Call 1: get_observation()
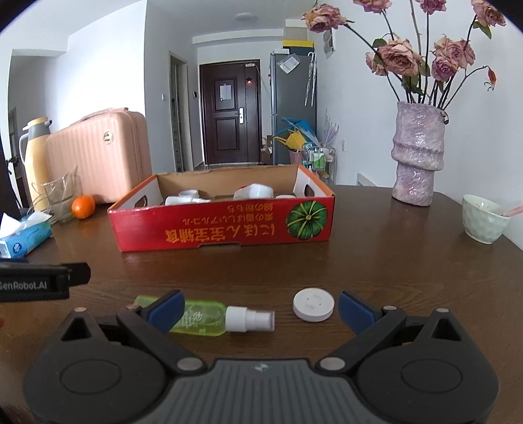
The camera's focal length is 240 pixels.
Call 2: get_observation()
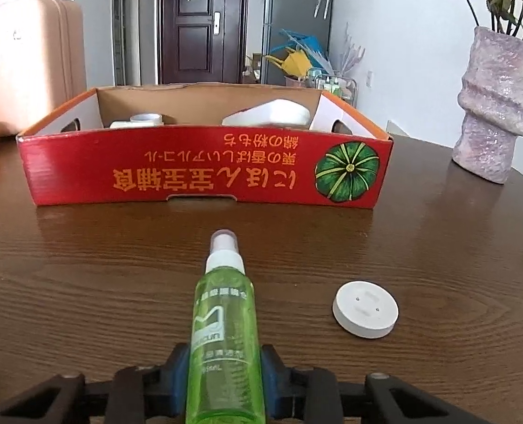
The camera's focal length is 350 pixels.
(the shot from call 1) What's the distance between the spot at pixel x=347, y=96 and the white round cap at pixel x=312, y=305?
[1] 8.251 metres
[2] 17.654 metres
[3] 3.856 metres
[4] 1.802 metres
4
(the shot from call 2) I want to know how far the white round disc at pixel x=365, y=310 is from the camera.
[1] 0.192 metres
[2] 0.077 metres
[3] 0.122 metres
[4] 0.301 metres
1
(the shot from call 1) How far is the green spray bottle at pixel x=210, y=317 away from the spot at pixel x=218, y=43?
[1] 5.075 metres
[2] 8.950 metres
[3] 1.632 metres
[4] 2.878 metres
1
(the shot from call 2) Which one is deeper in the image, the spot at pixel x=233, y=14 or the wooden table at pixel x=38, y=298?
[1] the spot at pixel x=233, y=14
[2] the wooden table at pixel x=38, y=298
1
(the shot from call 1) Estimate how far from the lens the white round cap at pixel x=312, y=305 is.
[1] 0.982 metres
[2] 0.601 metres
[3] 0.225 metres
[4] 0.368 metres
3
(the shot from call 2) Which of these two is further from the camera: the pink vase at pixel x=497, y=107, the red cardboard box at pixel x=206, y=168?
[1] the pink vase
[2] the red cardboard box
1
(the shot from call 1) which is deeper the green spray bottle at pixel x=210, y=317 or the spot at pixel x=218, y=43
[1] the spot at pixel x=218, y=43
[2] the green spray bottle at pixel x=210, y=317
1
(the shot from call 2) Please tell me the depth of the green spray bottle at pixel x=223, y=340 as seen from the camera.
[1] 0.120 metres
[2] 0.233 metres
1
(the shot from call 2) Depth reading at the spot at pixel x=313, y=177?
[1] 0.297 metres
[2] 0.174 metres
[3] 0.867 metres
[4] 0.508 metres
1
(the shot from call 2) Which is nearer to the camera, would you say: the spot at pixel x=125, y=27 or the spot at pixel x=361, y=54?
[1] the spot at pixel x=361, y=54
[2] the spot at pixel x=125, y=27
1
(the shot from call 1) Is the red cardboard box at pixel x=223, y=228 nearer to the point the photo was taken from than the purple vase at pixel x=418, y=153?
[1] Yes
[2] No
1
